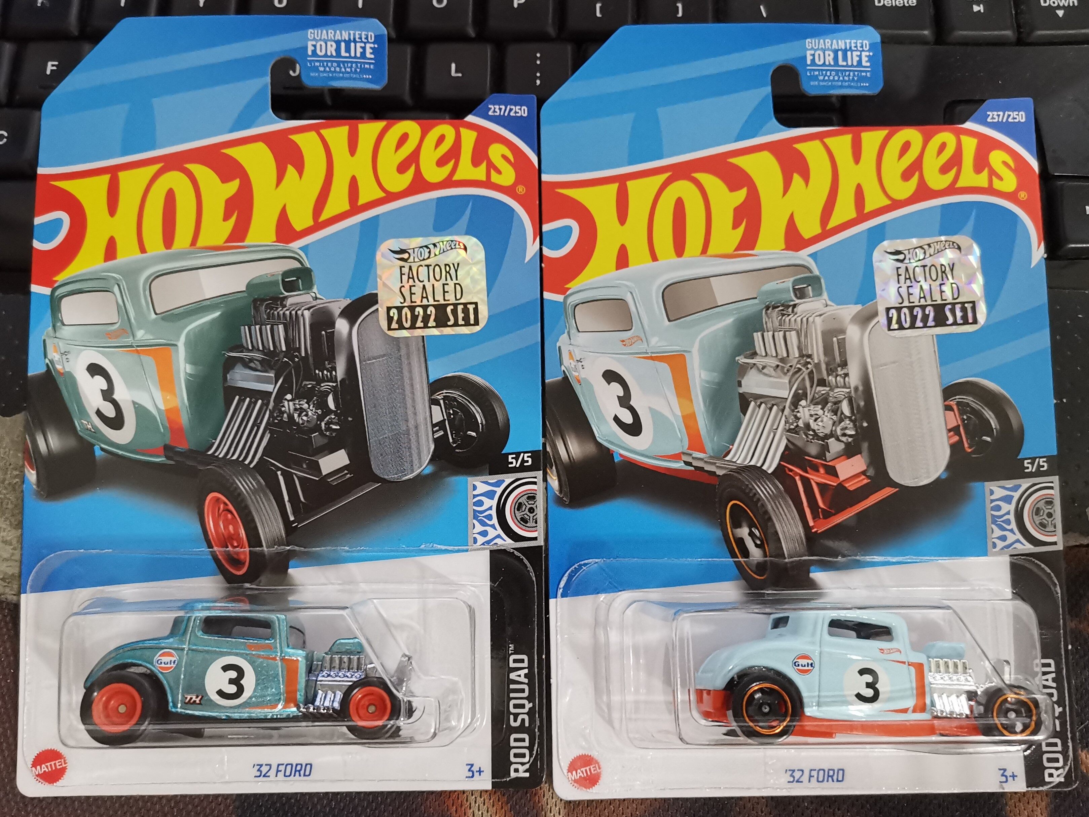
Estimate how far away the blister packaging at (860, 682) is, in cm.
16.0
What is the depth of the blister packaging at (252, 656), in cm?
15.9
